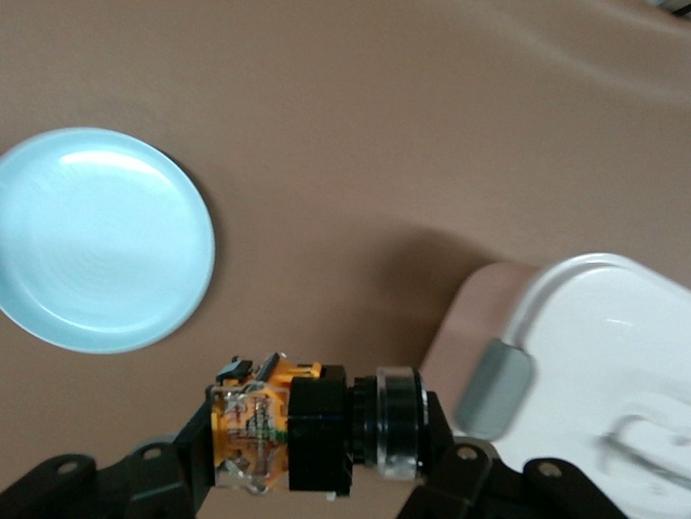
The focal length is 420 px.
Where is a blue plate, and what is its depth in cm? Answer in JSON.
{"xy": [104, 239], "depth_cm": 35.6}
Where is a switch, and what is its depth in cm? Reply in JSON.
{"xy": [313, 427], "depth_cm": 12.2}
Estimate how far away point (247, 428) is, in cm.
12.5
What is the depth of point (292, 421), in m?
0.122
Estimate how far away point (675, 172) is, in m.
0.447
